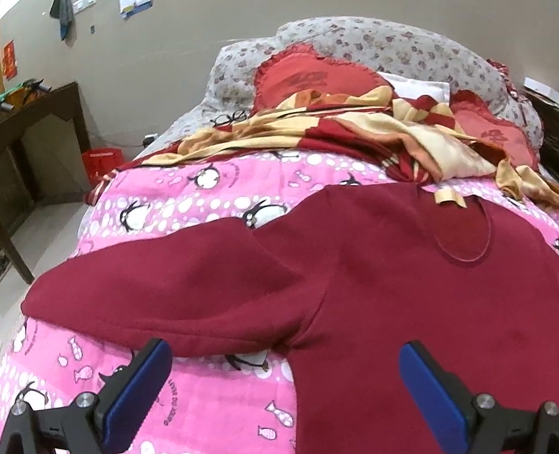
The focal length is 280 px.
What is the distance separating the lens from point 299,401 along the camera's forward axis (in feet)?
0.575

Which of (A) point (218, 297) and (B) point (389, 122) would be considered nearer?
(A) point (218, 297)

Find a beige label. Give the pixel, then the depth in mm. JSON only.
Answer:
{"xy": [451, 196], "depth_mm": 288}

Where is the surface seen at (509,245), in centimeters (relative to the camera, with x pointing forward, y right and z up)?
(25.1, 28.5, -1.1)

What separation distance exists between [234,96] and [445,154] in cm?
74.2

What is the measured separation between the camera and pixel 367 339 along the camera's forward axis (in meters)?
0.207

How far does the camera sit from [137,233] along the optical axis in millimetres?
323

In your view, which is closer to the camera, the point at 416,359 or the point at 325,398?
the point at 416,359

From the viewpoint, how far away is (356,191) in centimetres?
29.8

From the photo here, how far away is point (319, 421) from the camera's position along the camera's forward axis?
0.531 feet

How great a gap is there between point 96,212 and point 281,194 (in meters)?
0.295

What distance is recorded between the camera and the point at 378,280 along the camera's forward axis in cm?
25.1

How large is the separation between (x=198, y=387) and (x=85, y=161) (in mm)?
1706

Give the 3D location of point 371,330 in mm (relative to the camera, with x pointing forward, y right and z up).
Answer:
(214, 80, -87)

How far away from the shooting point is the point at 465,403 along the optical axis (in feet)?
0.185

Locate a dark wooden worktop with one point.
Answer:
(13, 135)

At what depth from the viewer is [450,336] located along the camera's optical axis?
7.93 inches

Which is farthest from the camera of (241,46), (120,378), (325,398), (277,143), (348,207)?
(241,46)

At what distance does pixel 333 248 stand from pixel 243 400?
167 mm
